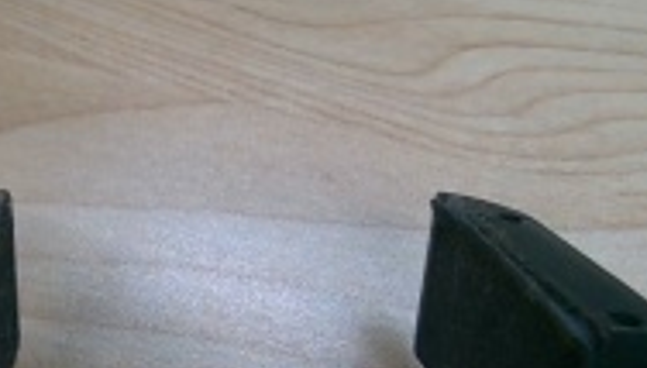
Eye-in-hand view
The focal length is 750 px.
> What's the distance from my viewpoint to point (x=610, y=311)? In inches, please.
2.9
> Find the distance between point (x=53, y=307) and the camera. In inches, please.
4.4
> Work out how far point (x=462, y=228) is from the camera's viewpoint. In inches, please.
3.6
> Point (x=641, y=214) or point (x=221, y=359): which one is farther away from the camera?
point (x=641, y=214)
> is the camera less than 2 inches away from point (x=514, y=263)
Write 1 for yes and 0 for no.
0
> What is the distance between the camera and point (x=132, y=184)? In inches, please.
4.9
